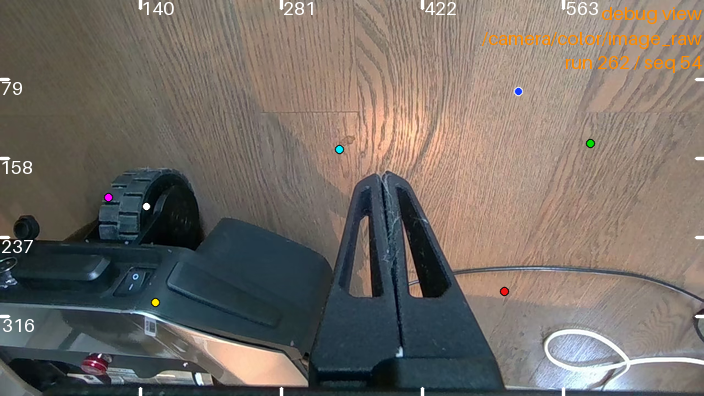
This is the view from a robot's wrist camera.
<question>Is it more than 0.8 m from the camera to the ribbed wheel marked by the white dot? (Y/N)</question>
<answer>N</answer>
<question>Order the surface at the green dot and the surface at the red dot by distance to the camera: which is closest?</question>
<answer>the surface at the green dot</answer>
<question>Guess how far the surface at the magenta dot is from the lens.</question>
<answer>0.423 m</answer>
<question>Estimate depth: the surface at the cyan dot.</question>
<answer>0.455 m</answer>
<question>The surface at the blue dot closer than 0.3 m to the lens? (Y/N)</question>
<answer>N</answer>
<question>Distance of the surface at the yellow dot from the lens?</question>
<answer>0.320 m</answer>
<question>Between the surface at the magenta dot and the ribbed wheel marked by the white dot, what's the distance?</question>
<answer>0.046 m</answer>
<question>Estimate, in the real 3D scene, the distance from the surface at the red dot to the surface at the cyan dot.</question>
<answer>0.373 m</answer>
